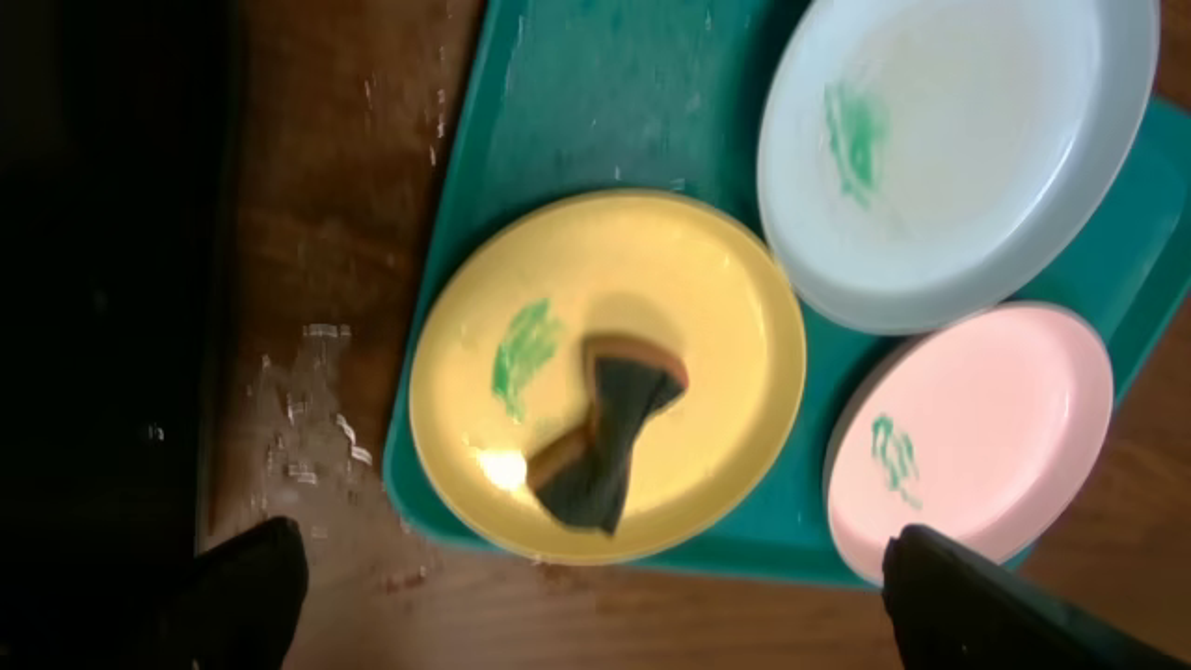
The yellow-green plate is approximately 7.3 inches in width.
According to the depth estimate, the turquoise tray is 9.8 inches from the camera.
